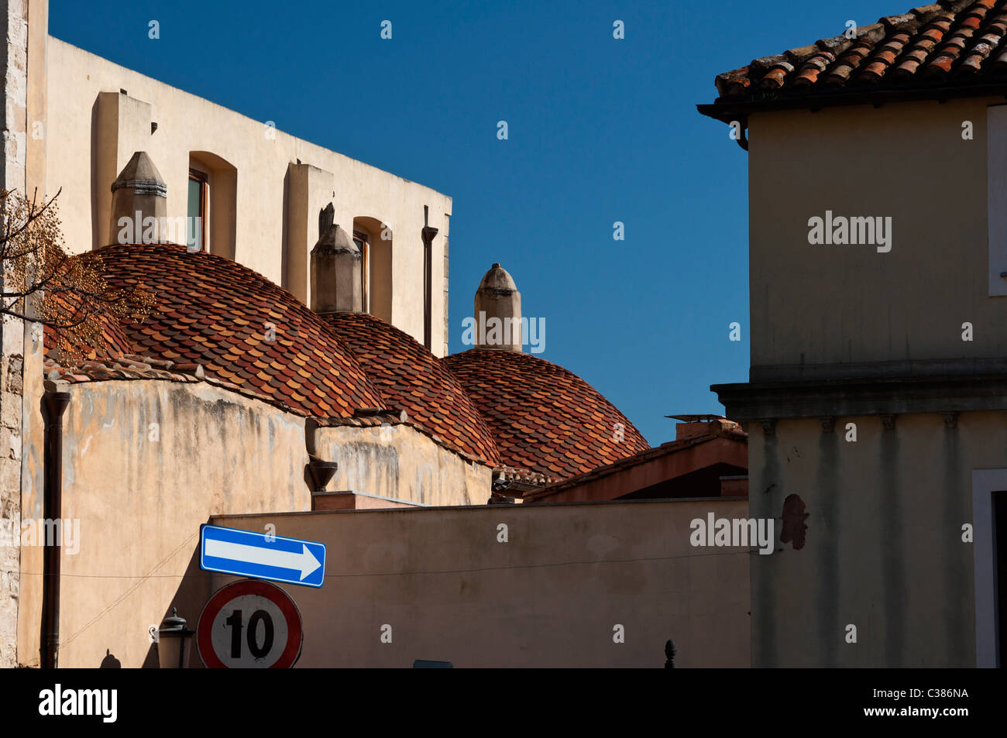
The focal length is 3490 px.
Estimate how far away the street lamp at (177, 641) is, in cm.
1846.9
